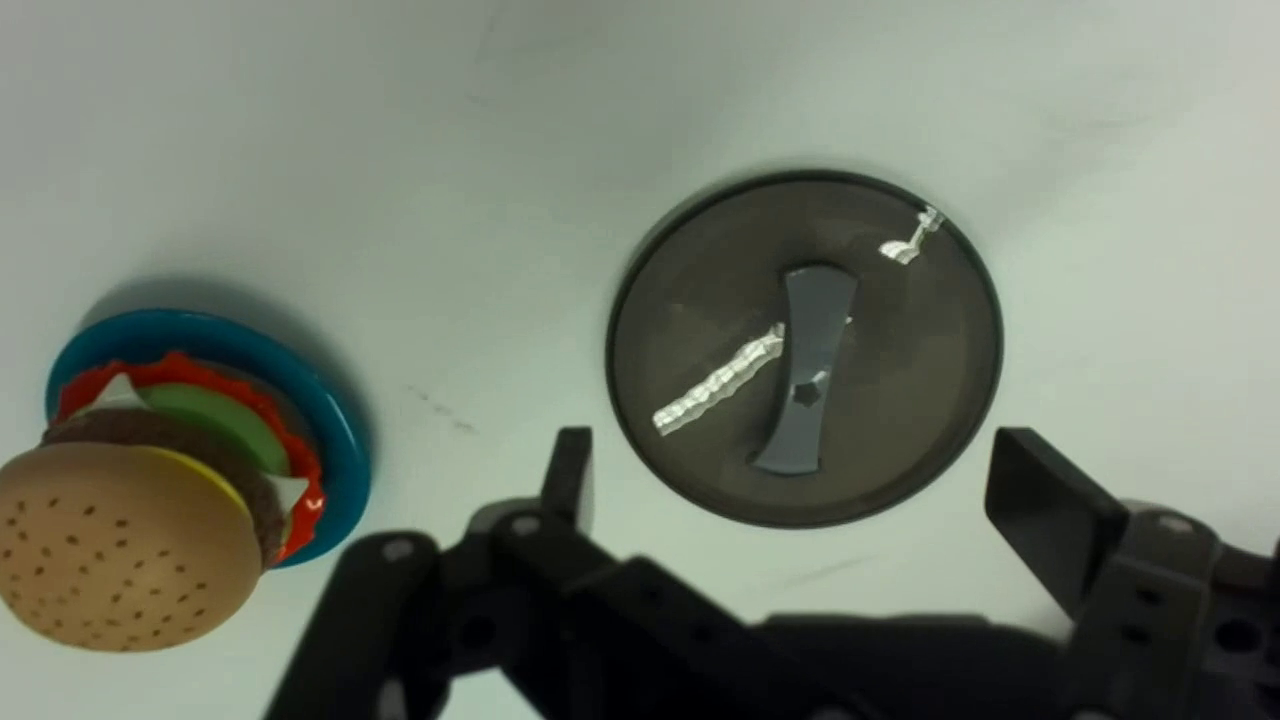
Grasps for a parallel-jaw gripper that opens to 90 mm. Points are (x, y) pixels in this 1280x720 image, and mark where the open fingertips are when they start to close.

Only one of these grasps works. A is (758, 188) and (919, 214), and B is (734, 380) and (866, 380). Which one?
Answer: B

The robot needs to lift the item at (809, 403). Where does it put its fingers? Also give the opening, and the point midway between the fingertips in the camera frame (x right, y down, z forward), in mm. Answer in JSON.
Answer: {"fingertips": [[740, 369], [860, 384]], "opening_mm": 35, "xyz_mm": [45, 4, 211]}

